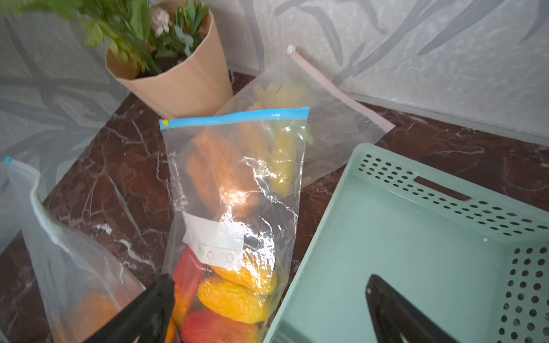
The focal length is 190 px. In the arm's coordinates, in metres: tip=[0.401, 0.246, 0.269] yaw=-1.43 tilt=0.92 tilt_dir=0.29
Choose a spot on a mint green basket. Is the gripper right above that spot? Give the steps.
Mint green basket: at (401, 237)
Where the gripper would land: (294, 275)
Error right in the image ≈ 0.170 m
Error up in the image ≈ 0.052 m
Image right, in the arm's axes = (cos(yaw), sin(yaw)) = (cos(-1.43), sin(-1.43)) = (0.140, -0.990)
Image up, in the arm's axes = (-sin(yaw), cos(yaw)) = (0.990, 0.140)
Move = error right · image right + error up · image up = 0.170 · (0.140, -0.990) + 0.052 · (0.990, 0.140) = (0.075, -0.161) m
New position = tip + move = (0.401, 0.246) + (0.075, -0.161) = (0.476, 0.085) m
Distance to move = √(0.075² + (-0.161)²) = 0.178 m
Lined up (within 0.02 m)? 0.178 ≥ 0.02, so no
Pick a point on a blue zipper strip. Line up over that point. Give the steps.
Blue zipper strip: at (234, 117)
Where the gripper would land: (294, 275)
Error right in the image ≈ -0.067 m
Error up in the image ≈ 0.179 m
Image right, in the arm's axes = (cos(yaw), sin(yaw)) = (cos(-1.43), sin(-1.43)) = (0.140, -0.990)
Image up, in the arm's axes = (-sin(yaw), cos(yaw)) = (0.990, 0.140)
Move = error right · image right + error up · image up = -0.067 · (0.140, -0.990) + 0.179 · (0.990, 0.140) = (0.168, 0.091) m
New position = tip + move = (0.401, 0.246) + (0.168, 0.091) = (0.569, 0.337) m
Distance to move = √(0.168² + 0.091²) = 0.191 m
Lined up before the move (within 0.02 m)? 0.191 ≥ 0.02, so no
